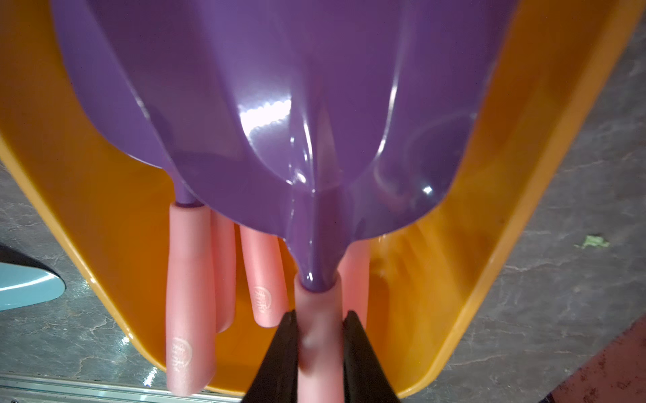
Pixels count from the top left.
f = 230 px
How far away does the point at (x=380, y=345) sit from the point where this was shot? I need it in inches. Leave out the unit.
6
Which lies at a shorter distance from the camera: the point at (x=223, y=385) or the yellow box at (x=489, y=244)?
yellow box at (x=489, y=244)
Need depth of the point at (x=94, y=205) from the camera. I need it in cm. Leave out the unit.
9
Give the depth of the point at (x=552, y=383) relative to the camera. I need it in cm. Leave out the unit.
24
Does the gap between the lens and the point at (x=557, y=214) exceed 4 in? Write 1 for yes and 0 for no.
1
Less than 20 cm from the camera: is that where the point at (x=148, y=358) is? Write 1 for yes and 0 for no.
1
